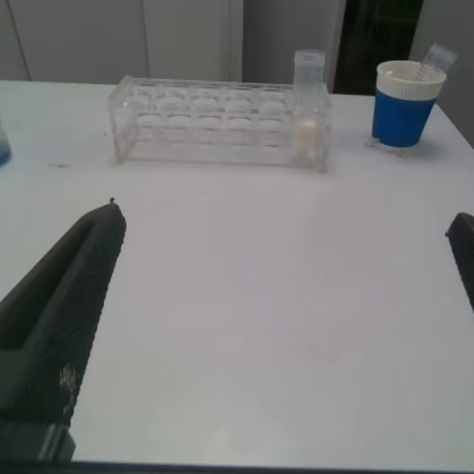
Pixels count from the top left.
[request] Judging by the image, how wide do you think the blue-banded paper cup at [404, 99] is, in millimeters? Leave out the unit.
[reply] 63
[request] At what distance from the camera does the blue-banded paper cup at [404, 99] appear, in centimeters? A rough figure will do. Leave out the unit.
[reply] 48
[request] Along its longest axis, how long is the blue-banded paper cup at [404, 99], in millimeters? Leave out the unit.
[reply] 101
